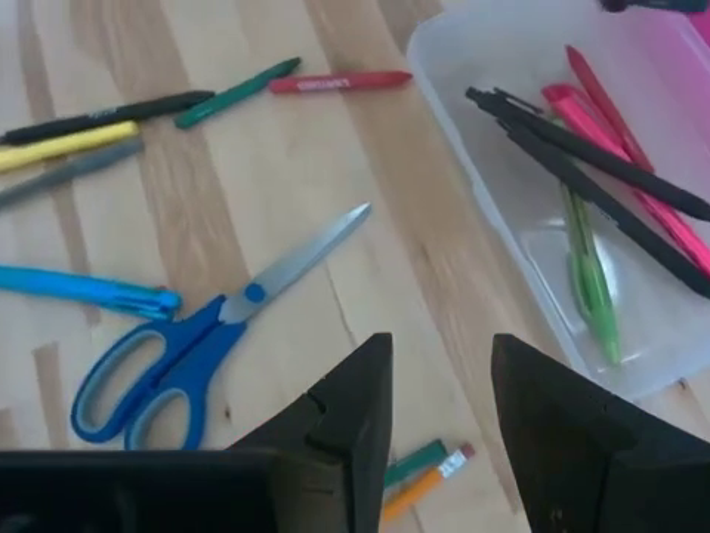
the surface at (553, 102) further than 10 cm from cam
1. No
2. Yes
Answer: 2
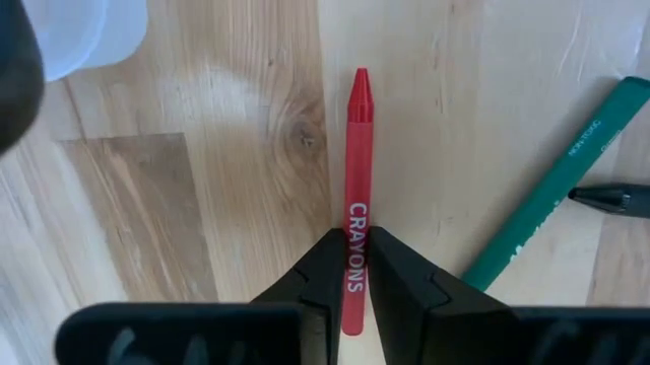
the surface at (544, 284) further than 25 cm from cam
1. No
2. Yes
Answer: 1
